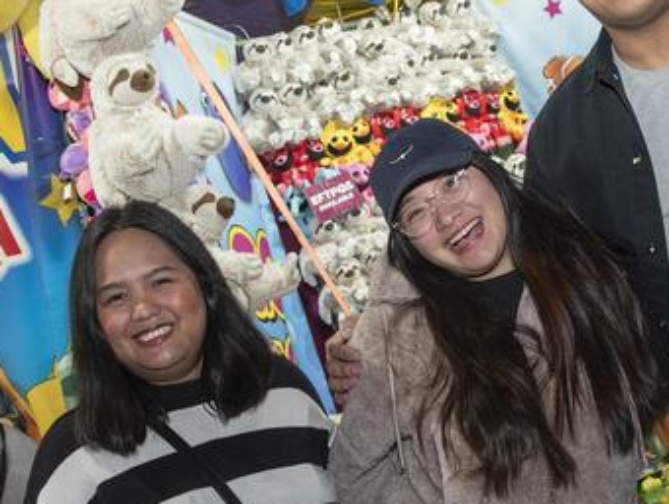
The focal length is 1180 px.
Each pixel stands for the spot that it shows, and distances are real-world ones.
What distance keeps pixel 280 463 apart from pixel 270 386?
131 mm

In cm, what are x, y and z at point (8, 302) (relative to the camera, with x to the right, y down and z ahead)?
(-81, 12, 295)

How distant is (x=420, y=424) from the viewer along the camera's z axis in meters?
1.66

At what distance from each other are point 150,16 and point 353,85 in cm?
161

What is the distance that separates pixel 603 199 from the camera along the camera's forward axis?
175 centimetres

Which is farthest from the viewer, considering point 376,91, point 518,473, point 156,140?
point 376,91

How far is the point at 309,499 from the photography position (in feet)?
5.65

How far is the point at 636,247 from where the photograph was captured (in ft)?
5.56

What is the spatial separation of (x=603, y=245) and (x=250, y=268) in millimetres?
993

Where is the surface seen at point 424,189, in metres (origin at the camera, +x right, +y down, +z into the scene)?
(0.13, -0.09, 1.70)

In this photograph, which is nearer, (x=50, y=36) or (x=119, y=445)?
(x=119, y=445)

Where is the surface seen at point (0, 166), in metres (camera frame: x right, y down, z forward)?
(-0.82, -0.21, 2.92)

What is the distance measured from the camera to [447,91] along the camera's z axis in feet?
13.7

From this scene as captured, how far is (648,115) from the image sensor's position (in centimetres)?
168

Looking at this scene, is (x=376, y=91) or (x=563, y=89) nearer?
(x=563, y=89)

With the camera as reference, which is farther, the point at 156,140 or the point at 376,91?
the point at 376,91

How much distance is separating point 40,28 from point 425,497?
1.46m

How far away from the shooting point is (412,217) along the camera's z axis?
1.70 meters

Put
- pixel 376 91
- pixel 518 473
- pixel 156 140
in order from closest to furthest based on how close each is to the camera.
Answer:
pixel 518 473
pixel 156 140
pixel 376 91

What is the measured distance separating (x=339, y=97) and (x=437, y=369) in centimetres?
241

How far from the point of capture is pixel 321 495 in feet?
5.69

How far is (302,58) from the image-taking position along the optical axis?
13.0 ft

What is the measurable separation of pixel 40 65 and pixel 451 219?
1.31m
